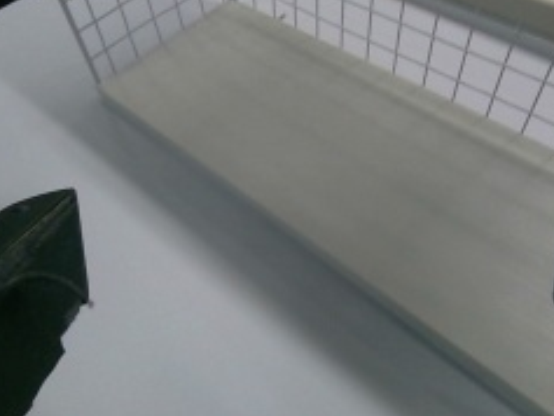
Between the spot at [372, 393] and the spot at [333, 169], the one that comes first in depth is the spot at [372, 393].
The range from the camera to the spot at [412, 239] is 297 mm.
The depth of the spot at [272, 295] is 300 mm.
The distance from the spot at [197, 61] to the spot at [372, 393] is 279 mm.
